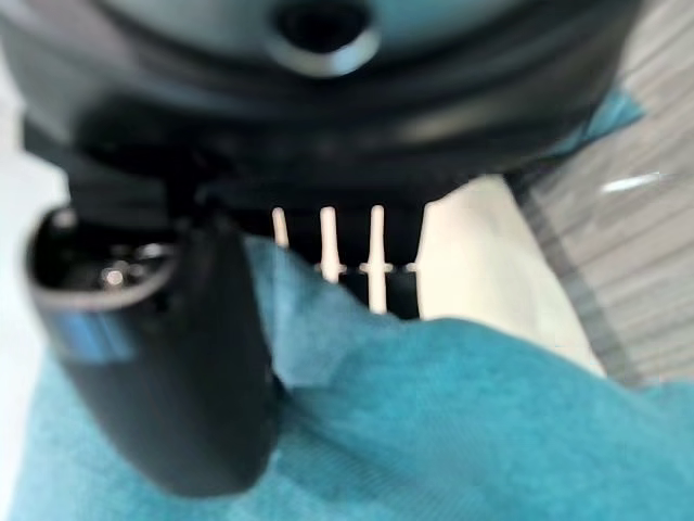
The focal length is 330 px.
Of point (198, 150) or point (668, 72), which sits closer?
point (198, 150)

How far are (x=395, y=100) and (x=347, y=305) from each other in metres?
0.081

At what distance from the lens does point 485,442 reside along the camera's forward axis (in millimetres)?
103

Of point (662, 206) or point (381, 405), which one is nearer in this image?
point (381, 405)

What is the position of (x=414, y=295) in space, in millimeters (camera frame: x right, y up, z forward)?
(32, -12, 151)

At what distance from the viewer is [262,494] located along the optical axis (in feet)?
0.327

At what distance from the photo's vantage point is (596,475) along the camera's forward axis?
9.4 centimetres

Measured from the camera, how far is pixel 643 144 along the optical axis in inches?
26.76

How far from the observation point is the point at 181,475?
0.087m

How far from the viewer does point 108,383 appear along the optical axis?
68 mm

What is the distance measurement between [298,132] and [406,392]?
0.295 feet

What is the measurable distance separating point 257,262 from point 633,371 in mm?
718

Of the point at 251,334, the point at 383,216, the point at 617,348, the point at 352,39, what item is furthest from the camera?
the point at 617,348

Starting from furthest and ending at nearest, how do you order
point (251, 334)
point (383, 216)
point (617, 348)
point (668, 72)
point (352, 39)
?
point (668, 72) → point (617, 348) → point (383, 216) → point (251, 334) → point (352, 39)

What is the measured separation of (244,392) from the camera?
0.282ft

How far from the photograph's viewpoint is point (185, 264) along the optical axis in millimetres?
64

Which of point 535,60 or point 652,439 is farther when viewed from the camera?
point 652,439

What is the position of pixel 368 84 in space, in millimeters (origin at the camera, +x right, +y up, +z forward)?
(4, 30, 53)

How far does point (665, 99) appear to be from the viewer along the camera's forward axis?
2.200ft

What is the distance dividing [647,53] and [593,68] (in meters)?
1.059

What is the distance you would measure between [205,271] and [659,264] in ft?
2.593

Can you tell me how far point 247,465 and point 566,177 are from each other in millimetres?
955

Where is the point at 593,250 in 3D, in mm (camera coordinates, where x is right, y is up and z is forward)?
(528, 43, 690)
